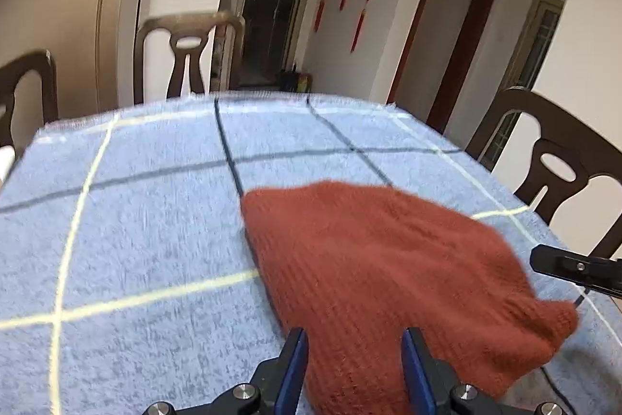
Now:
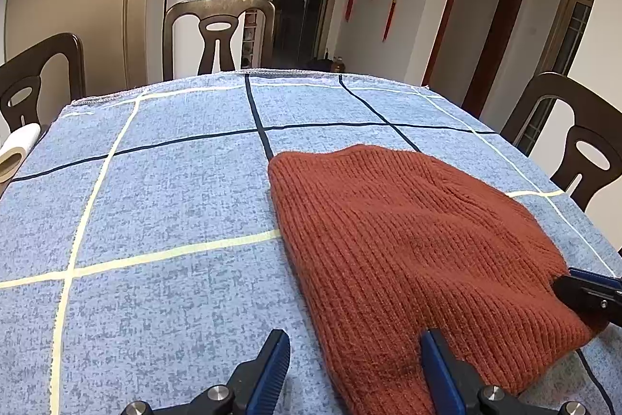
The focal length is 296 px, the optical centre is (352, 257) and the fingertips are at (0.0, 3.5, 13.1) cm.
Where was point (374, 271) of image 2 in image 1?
[346, 309]
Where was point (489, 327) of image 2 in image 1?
[454, 356]
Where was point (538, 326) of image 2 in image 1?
[500, 350]
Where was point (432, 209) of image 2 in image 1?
[396, 244]
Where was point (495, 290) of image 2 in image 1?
[459, 320]
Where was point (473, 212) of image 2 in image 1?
[435, 246]
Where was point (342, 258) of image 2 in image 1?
[316, 296]
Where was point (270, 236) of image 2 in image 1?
[245, 277]
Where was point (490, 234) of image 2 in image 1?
[452, 266]
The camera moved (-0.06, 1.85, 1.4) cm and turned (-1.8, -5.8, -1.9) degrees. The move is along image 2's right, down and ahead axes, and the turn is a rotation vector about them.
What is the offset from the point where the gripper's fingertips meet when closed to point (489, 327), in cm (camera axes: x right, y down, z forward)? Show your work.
In image 1: (454, 356)
Lens distortion: too large to triangulate
Depth by eye ~ 12.3 cm
Right of the camera ~ 6.3 cm
Down from the camera ~ 3.2 cm
Offset = (right, down, depth) - fingertips = (6.3, 3.2, 12.3) - (0.0, 3.5, 13.1) = (6.3, -0.3, -0.8) cm
Would closing now pinch that exact spot? no
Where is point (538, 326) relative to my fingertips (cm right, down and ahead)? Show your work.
In image 1: (500, 350)
Lens distortion: too large to triangulate
Depth by eye ~ 12.4 cm
Right of the camera ~ 9.3 cm
Down from the camera ~ 3.5 cm
Offset = (right, down, depth) - fingertips = (9.3, 3.5, 12.4) - (0.0, 3.5, 13.1) = (9.3, 0.0, -0.7) cm
Would closing now pinch that exact spot? no
